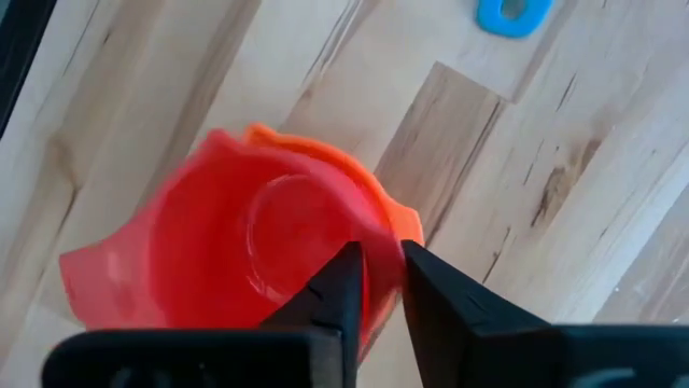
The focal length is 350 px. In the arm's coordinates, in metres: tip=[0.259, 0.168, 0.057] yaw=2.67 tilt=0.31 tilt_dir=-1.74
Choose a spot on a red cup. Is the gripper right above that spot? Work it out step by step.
Red cup: pixel (248, 259)
Spot straight below the gripper: (384, 254)
Error right in the image ≈ -0.060 m
Error up in the image ≈ -0.014 m
Image right, in the arm's axes = (cos(yaw), sin(yaw)) = (cos(2.67), sin(2.67)) = (-0.891, 0.454)
Image up, in the arm's axes = (-sin(yaw), cos(yaw)) = (-0.454, -0.891)
Move = error right × image right + error up × image up = -0.060 × (-0.891, 0.454) + (-0.014) × (-0.454, -0.891) = (0.060, -0.015) m
Goal = tip + move = (0.259, 0.168) + (0.060, -0.015) = (0.319, 0.153) m
Distance to move = √(0.060² + (-0.015)²) = 0.062 m
Lined up (within 0.02 m)? 0.062 ≥ 0.02, so no
